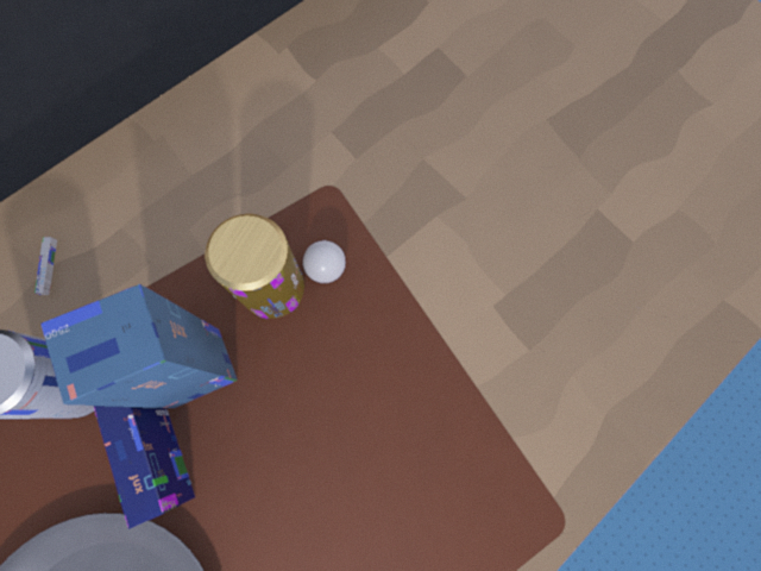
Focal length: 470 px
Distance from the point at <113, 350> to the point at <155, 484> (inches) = 6
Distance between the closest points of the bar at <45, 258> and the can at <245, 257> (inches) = 8
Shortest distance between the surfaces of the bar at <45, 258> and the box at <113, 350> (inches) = 5
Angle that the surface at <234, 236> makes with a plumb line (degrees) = 90
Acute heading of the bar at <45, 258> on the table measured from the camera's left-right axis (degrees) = 87
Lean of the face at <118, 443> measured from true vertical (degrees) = 90
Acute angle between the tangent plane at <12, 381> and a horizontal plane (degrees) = 0
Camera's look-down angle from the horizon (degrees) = 75
